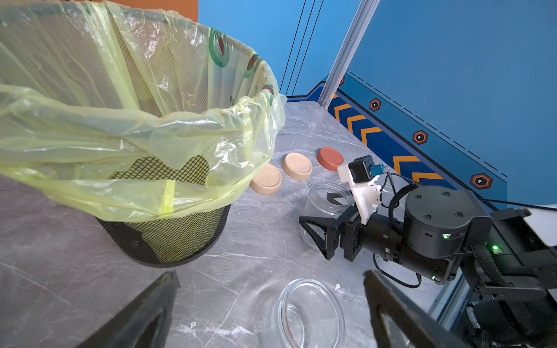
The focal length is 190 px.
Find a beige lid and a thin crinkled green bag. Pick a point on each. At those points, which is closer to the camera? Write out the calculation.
Beige lid: pixel (296, 166), depth ≈ 51.9 cm
Thin crinkled green bag: pixel (124, 85), depth ≈ 25.0 cm
Depths: 25.0 < 51.9
Closer to the camera: thin crinkled green bag
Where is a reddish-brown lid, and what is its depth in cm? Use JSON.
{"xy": [329, 157], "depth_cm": 58.7}
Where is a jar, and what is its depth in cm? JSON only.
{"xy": [329, 198], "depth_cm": 43.5}
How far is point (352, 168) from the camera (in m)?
0.294
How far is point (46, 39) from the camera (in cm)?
17.9
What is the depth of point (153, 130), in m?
0.119
